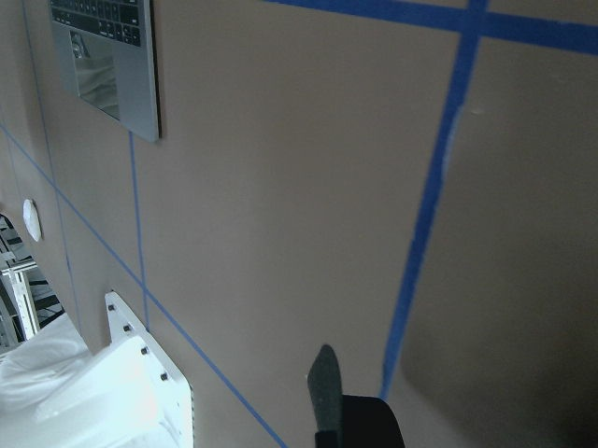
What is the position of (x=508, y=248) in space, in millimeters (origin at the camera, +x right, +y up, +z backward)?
(104, -13, -214)

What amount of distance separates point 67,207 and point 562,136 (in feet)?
2.556

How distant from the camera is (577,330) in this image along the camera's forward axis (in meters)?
0.200

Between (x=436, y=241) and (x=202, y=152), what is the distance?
23.9 cm

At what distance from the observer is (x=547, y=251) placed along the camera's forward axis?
201mm

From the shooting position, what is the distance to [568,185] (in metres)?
0.188

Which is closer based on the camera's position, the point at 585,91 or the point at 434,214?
the point at 585,91

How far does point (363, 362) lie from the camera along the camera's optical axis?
0.314 m

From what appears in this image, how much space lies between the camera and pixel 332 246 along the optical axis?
0.307 metres

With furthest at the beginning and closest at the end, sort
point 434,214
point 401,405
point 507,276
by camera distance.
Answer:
point 401,405
point 434,214
point 507,276

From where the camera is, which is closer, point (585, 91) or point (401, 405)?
point (585, 91)

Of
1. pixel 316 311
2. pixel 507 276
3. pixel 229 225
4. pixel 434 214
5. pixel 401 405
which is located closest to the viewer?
pixel 507 276

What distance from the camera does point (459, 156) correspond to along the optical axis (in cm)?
22.2

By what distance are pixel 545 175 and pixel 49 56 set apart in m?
0.683

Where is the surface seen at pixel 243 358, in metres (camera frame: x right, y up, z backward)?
(-0.057, -0.141, -0.444)

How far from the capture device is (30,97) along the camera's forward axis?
0.760 metres

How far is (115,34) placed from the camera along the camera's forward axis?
0.438 m

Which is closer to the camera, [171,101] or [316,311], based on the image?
[316,311]

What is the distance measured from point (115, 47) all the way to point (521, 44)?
40.0 cm

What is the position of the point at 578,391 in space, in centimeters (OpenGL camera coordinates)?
(13.5, -8.2, -20.7)

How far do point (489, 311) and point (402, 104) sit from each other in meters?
0.122

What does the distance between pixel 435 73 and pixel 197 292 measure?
35.3cm

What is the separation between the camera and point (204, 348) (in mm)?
504
